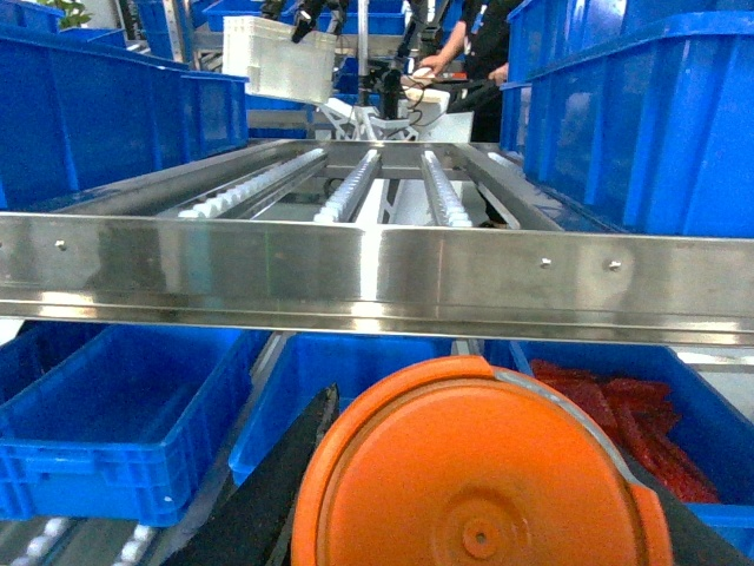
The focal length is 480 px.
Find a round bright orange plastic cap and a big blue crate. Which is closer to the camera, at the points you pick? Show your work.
Round bright orange plastic cap: pixel (460, 465), depth ≈ 6.2 cm
Big blue crate: pixel (640, 135), depth ≈ 38.0 cm
Compare the depths: 6.2 < 38.0
Answer: round bright orange plastic cap
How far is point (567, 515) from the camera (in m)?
0.067
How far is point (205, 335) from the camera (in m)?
1.061
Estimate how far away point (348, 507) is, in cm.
6.3
